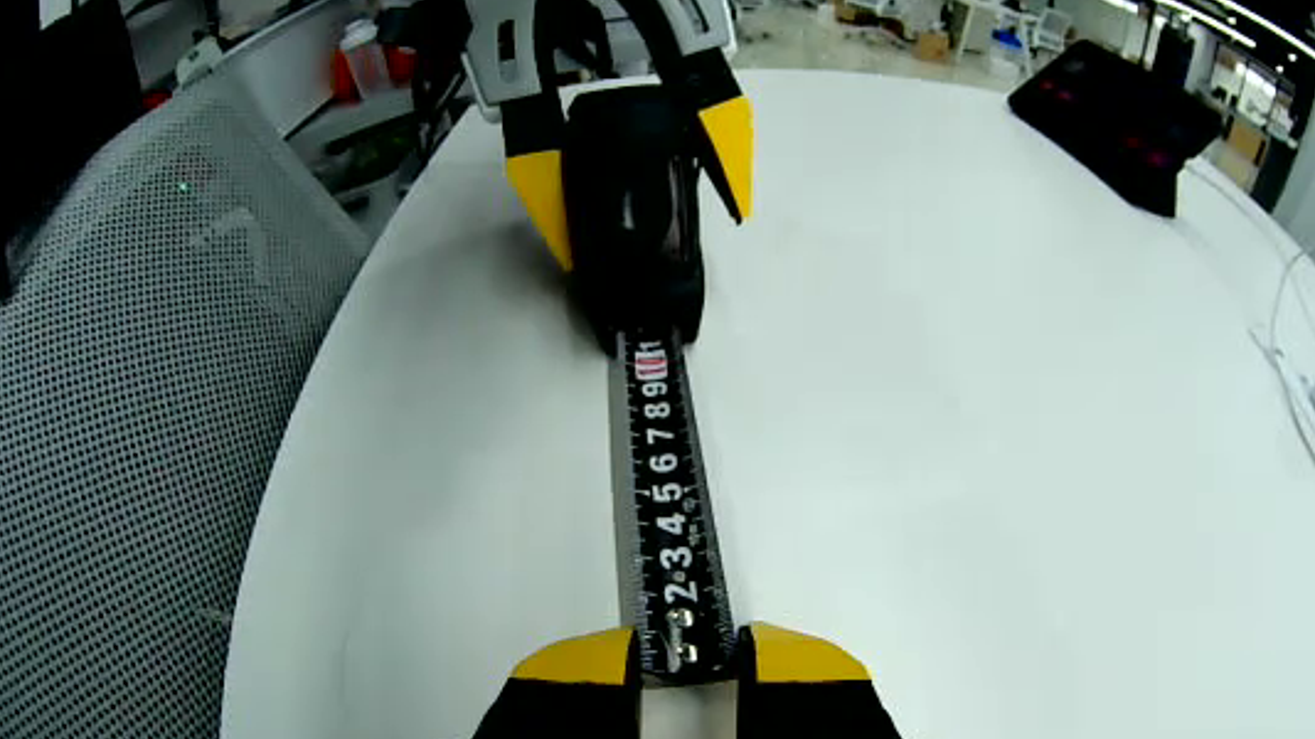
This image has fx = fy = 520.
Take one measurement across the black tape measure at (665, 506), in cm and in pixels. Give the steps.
True size ≈ 2.5 cm
Edge pixels: (618, 516), (708, 499)
Size in pixels = √((708 - 618)² + (516 - 499)²) = 92 px
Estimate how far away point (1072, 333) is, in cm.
20.3
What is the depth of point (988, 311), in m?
0.213
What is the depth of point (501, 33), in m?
0.154
